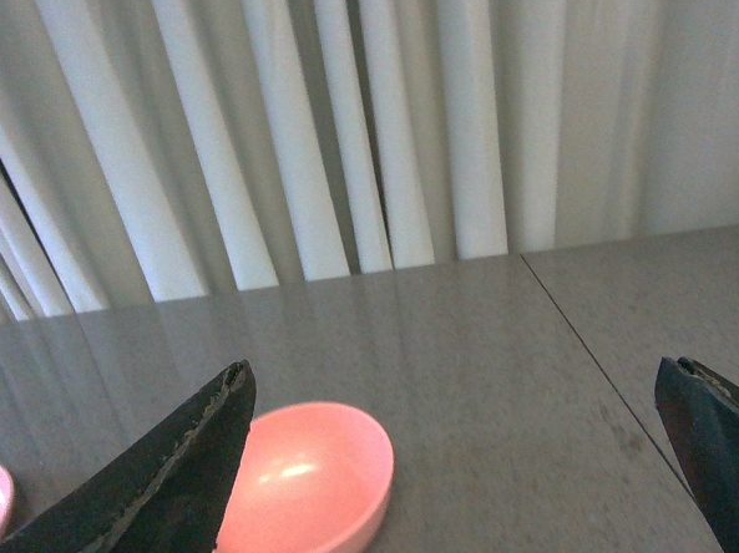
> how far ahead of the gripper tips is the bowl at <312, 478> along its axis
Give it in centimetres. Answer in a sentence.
The axial distance from the jaws to the bowl at <312, 478> is 17.1 centimetres.
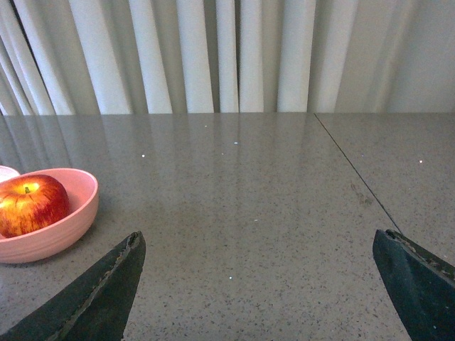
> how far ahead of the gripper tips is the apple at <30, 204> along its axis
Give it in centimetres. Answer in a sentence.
The axial distance from the jaws to the apple at <30, 204> is 15.2 centimetres.
